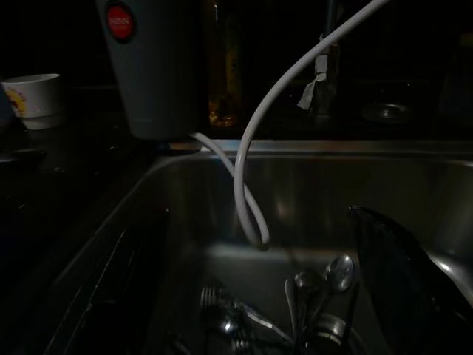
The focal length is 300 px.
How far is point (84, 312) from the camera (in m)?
0.06
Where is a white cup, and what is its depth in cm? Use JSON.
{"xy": [35, 95], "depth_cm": 49.1}
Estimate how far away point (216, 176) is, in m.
0.47
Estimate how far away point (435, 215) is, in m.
0.44
